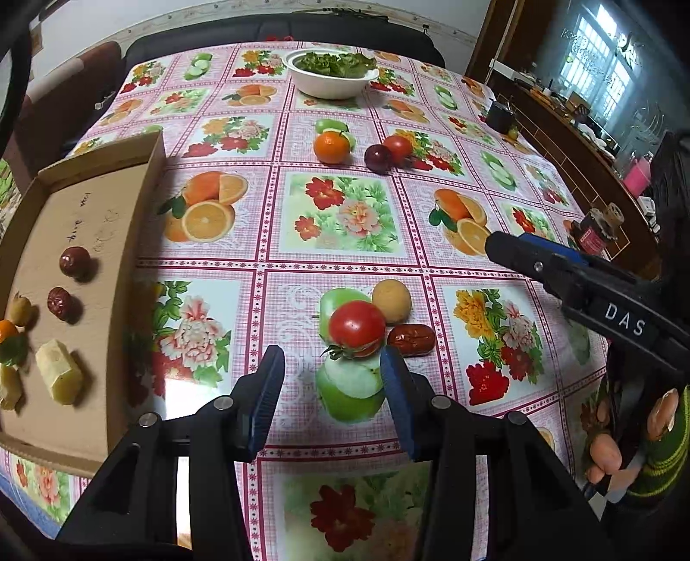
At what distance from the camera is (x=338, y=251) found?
0.196 metres

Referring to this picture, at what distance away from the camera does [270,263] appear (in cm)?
18.3

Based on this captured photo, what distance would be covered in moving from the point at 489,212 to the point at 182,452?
322 millimetres

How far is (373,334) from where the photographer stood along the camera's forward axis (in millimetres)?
141

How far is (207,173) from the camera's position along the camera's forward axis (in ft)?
0.731

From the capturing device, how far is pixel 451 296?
0.190 m

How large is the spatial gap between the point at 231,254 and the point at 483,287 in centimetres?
20.3

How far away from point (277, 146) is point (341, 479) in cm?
29.5

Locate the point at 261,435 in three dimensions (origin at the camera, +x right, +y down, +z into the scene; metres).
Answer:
(-0.023, 0.050, 0.076)

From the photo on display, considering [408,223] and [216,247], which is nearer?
[216,247]

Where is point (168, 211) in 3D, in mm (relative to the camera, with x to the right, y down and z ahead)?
(-142, -62, 194)

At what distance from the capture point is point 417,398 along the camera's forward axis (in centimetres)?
7.8

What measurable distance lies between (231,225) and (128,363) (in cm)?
12.9

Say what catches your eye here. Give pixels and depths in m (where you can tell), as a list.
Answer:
- red date [412,340]: 0.152 m
- tan round fruit [391,301]: 0.158 m
- dark jar [597,231]
- dark plum [377,159]: 0.240 m
- red tomato [357,328]: 0.140 m
- black container [500,115]: 0.374 m

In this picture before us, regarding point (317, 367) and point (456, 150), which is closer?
point (317, 367)

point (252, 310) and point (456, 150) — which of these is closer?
point (252, 310)

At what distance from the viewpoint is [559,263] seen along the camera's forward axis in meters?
0.091

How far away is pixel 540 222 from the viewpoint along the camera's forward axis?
26.7cm
